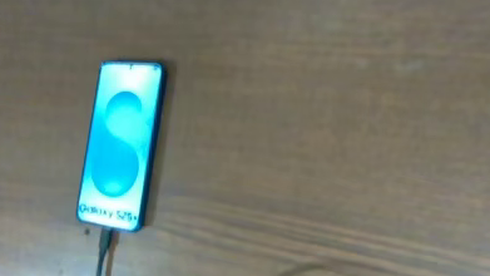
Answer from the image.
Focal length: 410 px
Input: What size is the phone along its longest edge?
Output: 15.9 cm.
